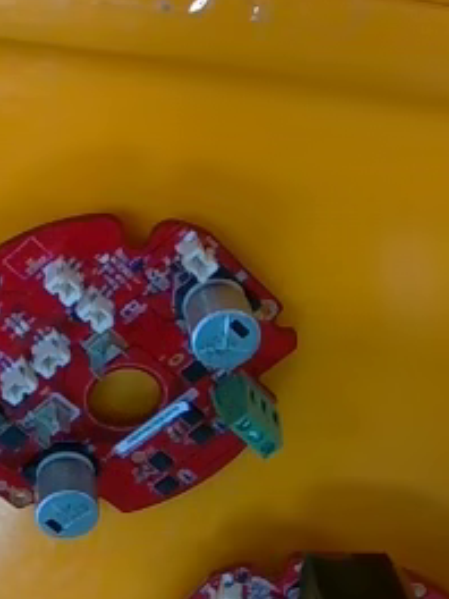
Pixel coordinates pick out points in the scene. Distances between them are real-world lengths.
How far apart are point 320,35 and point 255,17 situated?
0.036 feet

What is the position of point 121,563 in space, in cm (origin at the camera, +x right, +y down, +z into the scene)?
(-3.0, 7.4, 26.5)

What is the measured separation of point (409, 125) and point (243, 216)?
45 mm

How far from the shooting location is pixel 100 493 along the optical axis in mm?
249

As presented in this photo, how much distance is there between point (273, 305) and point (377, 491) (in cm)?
6.7

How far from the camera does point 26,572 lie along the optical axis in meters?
0.26

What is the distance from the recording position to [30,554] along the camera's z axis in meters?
0.26

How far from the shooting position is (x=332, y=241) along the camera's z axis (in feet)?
0.74

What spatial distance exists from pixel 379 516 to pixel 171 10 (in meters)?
0.17

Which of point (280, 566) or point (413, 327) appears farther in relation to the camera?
point (280, 566)

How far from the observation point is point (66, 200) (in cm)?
21.5

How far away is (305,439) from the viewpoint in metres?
0.25

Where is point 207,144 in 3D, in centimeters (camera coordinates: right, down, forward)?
(-0.4, -3.7, 21.3)

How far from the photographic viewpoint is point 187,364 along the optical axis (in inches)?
9.08

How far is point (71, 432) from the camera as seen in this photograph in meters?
0.24

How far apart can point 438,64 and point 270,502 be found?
0.15 m

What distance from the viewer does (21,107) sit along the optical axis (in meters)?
0.20

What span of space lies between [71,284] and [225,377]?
0.164ft

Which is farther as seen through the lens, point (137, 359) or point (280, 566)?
point (280, 566)

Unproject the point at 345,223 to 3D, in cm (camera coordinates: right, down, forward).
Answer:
(2.9, -1.9, 22.5)
